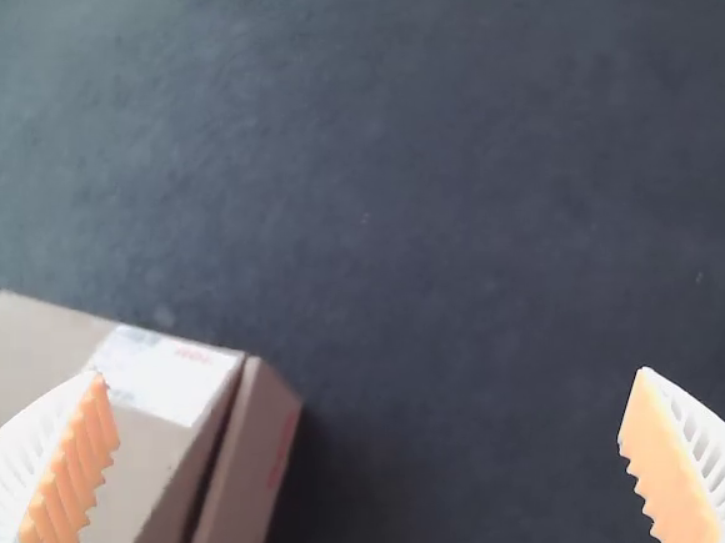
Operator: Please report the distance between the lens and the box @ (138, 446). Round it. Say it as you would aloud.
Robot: twenty-nine centimetres
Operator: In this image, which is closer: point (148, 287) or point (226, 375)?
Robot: point (226, 375)
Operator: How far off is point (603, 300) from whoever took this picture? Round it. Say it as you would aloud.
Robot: thirty-eight centimetres
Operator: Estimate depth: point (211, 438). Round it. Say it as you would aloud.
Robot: twenty-nine centimetres
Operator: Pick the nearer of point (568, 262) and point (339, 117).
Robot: point (568, 262)
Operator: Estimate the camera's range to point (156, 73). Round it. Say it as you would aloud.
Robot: fifty-three centimetres
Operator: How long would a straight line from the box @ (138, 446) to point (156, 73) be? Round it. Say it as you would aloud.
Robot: thirty-five centimetres
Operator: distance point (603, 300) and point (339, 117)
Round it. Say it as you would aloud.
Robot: twenty-two centimetres
